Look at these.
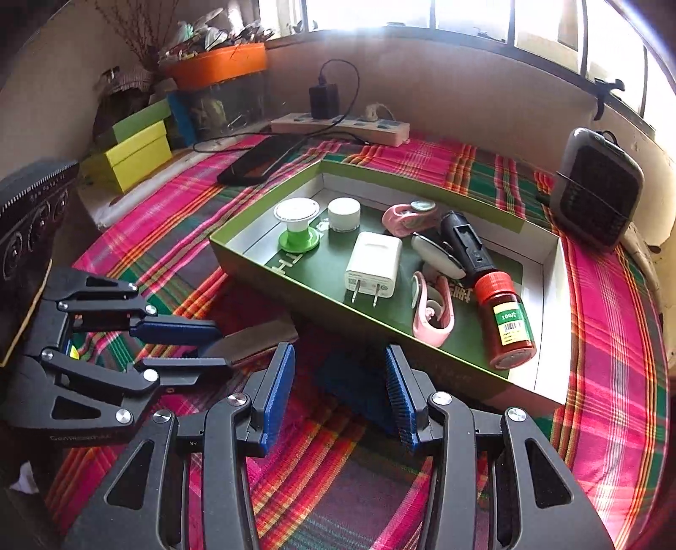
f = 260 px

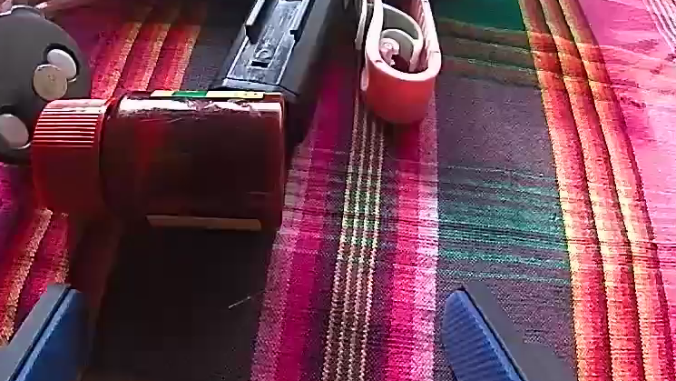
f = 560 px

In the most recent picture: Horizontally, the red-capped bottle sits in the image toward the left.
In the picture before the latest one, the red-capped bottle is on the right.
